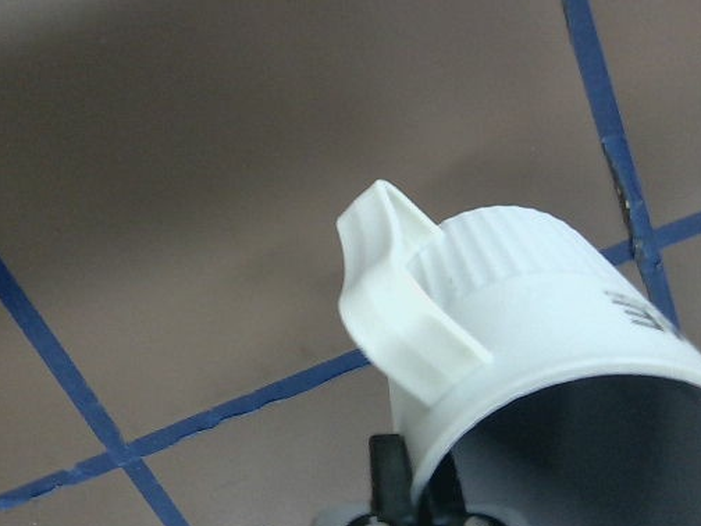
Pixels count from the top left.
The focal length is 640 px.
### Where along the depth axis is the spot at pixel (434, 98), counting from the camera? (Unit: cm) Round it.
24

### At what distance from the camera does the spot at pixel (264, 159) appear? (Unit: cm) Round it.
24

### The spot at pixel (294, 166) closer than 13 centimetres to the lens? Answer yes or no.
no

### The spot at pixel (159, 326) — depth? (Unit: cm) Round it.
26

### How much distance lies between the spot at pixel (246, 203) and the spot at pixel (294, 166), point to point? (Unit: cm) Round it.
2

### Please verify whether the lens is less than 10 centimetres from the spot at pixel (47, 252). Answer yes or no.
no

